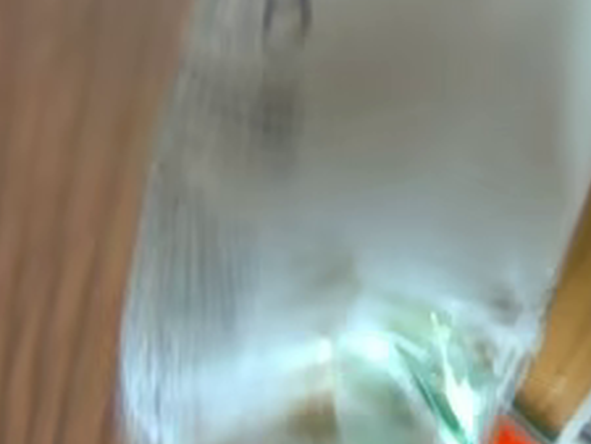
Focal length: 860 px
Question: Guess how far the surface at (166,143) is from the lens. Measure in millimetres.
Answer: Approximately 187 millimetres.

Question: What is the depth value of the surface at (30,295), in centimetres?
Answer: Approximately 21.9 centimetres.

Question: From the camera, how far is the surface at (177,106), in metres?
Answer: Approximately 0.182 metres.

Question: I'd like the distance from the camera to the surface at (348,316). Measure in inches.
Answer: Approximately 5.8 inches.

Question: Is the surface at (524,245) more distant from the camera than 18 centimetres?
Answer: No.

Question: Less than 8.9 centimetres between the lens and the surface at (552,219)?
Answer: No.

